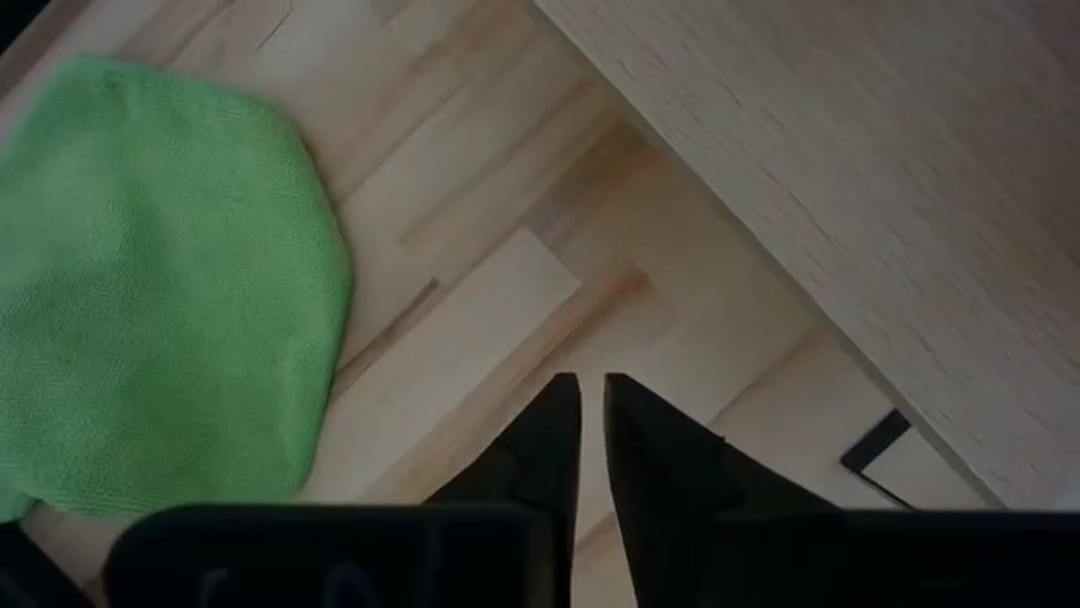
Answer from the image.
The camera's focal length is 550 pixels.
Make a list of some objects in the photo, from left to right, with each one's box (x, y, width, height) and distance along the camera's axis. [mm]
1. green cloth: [0, 57, 349, 463]; 270 mm
2. wooden board: [535, 0, 545, 507]; 121 mm

